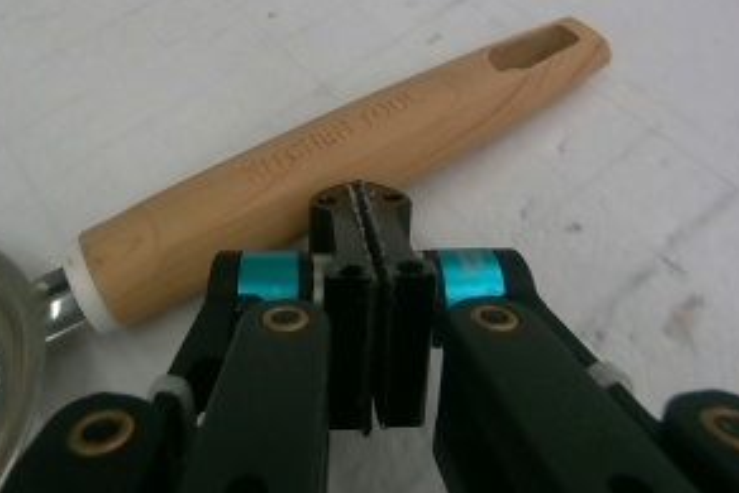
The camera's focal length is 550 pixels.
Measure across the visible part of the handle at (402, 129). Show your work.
True size ~ 12.3 cm
Endpoints: (76, 293), (597, 33)
Size in pixels = sqrt((597 - 76)**2 + (293 - 33)**2) = 582 px
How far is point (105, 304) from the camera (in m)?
0.10
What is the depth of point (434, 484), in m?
0.09
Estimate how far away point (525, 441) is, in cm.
5.0
